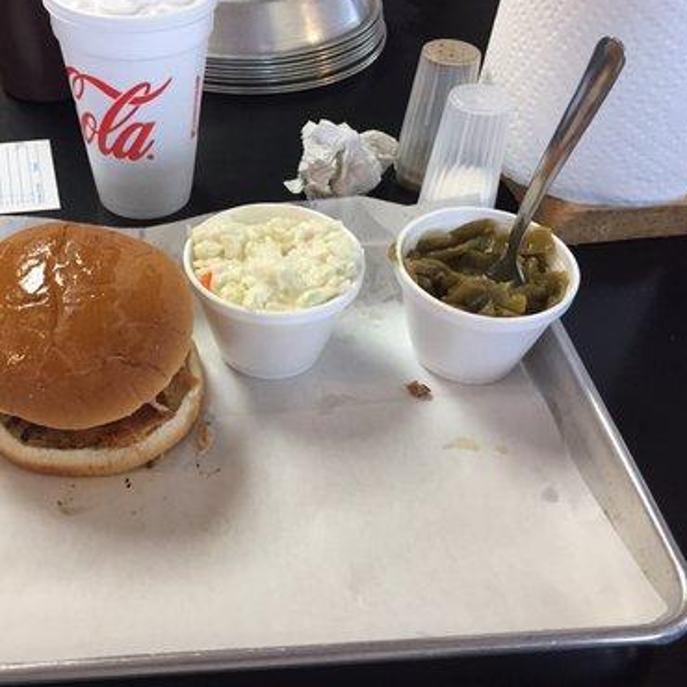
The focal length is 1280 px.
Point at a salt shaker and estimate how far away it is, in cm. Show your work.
Pixel: (431, 103)
Edge pixels: (400, 182), (457, 39)
Size in the image = √((457 - 400)² + (182 - 39)²) = 154 px
True size ≈ 8.8 cm
Distance = focal length · true size / size in the image = 1280 · 8.8 / 154 = 73.1 cm
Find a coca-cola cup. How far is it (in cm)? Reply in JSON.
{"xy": [134, 71], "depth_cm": 66.2}
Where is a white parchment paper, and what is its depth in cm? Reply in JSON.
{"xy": [251, 511], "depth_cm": 59.6}
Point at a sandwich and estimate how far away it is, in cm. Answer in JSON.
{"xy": [77, 351], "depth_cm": 58.8}
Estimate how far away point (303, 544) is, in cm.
58.4
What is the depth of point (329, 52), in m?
0.861
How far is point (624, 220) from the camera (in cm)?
72.3
